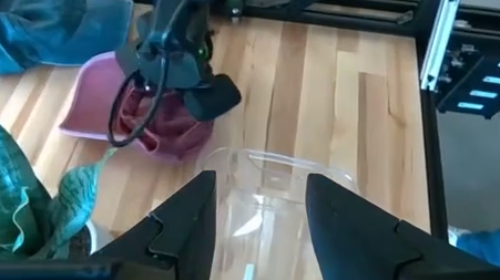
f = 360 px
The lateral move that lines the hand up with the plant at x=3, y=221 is 0.214 m to the left.
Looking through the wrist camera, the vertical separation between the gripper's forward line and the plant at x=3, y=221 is 0.128 m down.
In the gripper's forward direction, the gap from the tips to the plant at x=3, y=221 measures 0.168 m.
